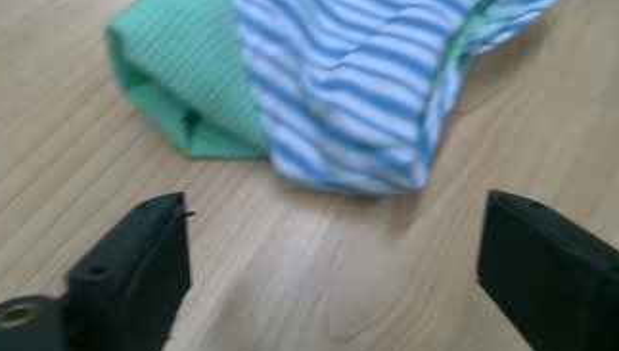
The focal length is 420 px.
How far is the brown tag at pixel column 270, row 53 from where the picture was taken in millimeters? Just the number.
Not found
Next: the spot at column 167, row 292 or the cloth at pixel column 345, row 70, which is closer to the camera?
spot at column 167, row 292
